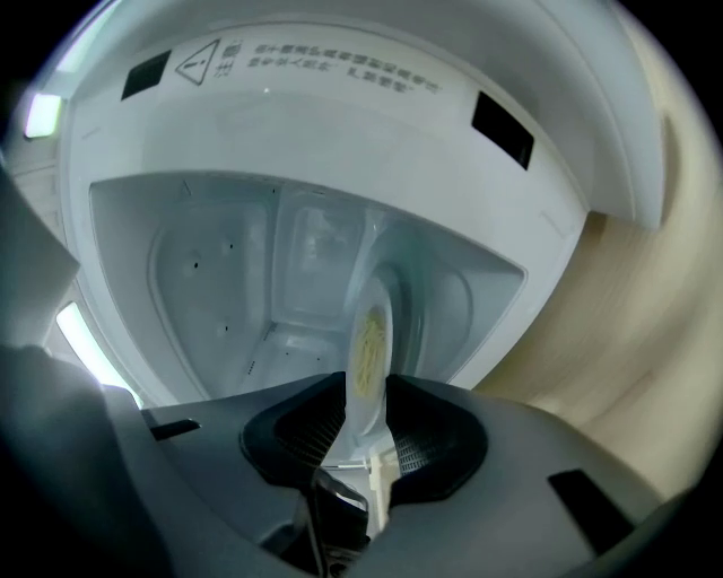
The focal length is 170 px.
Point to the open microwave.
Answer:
[225, 261]

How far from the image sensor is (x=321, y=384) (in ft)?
0.27

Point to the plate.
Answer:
(369,329)
